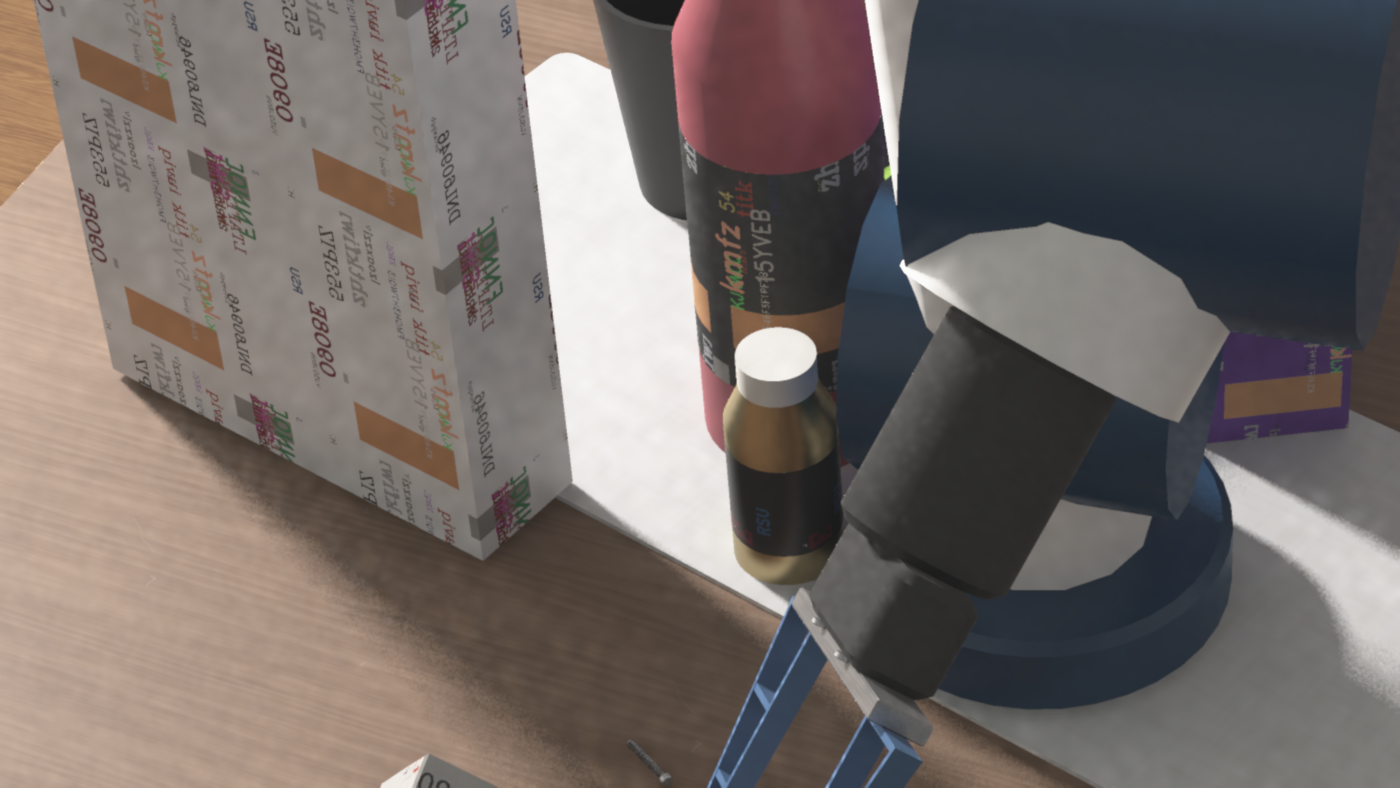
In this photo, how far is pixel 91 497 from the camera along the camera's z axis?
160.3cm

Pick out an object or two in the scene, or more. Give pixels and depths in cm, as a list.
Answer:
- bottle (782, 460): 149.4 cm

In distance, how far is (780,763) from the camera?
4.825ft

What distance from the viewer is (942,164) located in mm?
1027

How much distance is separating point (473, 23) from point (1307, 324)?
0.468 meters

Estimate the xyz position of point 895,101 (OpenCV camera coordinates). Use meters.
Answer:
(0.063, -0.095, 1.307)

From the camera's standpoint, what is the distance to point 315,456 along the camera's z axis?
62.69 inches

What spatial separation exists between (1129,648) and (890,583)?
1.421ft

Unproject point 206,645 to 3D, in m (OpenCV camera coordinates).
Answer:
(-0.187, 0.095, 1.536)

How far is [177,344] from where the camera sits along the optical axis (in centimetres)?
161.2

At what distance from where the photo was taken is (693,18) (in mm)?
1470

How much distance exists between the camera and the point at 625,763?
4.842 feet

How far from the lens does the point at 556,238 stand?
1.702 meters

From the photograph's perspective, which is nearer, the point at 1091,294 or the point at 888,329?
the point at 1091,294

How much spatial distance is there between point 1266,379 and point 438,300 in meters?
0.327

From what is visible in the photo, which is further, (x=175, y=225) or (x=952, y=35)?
(x=175, y=225)

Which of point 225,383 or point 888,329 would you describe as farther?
point 225,383

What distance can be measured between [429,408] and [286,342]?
0.243 feet
